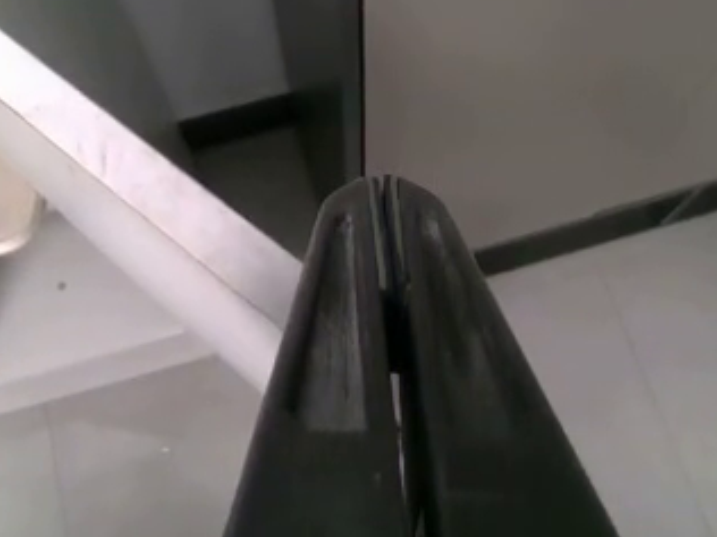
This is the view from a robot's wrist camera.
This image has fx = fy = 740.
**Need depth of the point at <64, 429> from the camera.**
Around 93.4 centimetres

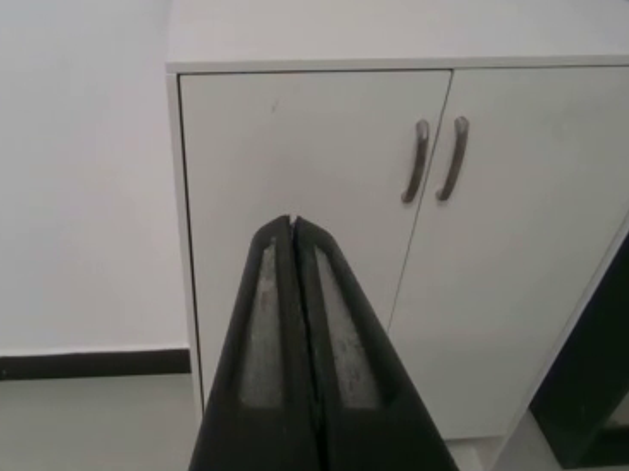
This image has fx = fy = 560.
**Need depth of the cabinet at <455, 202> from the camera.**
Around 66.2 centimetres

